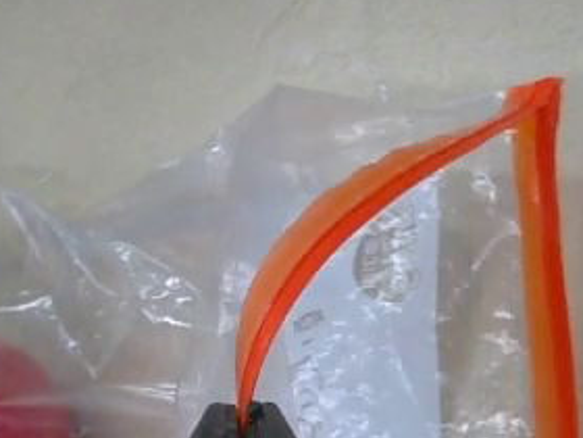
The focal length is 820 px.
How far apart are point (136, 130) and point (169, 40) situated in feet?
0.113

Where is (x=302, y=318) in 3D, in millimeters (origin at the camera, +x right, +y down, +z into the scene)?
(3, 30, 249)

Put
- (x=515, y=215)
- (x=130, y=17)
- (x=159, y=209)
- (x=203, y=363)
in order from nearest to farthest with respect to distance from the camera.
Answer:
(x=515, y=215)
(x=203, y=363)
(x=159, y=209)
(x=130, y=17)

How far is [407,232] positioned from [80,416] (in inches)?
5.00

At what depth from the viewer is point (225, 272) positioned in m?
0.267

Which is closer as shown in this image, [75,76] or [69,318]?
[69,318]

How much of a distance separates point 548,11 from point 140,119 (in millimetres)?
144

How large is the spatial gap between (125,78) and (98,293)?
0.082m

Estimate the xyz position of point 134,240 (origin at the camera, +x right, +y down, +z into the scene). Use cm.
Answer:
(-5.6, 0.8, 29.0)

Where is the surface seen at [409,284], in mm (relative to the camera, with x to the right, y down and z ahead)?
(34, 19, 237)

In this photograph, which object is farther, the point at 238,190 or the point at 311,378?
the point at 238,190

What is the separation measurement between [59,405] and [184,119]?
0.108 metres

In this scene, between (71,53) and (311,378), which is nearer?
(311,378)

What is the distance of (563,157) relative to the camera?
22.7cm

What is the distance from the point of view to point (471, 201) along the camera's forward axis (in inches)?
9.23

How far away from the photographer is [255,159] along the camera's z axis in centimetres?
27.5

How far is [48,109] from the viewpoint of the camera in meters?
0.329

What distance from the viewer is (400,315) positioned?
23.5 centimetres

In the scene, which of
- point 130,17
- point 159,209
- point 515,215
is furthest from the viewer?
point 130,17

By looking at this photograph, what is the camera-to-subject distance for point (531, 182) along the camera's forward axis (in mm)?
224

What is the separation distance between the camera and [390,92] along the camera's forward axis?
10.13 inches

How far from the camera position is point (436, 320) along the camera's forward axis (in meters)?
0.230
